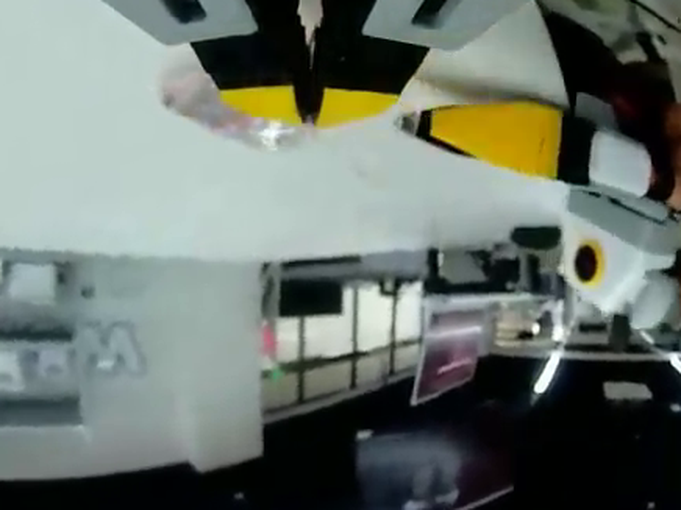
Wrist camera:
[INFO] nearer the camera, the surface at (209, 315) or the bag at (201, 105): bag at (201, 105)
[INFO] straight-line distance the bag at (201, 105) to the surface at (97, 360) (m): 2.87
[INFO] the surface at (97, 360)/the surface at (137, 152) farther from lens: surface at (97, 360)
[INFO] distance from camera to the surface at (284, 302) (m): 3.66
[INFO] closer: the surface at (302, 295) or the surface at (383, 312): surface at (302, 295)
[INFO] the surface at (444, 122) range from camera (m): 0.12
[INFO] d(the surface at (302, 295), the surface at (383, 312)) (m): 1.87
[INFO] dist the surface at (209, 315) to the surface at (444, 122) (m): 2.98
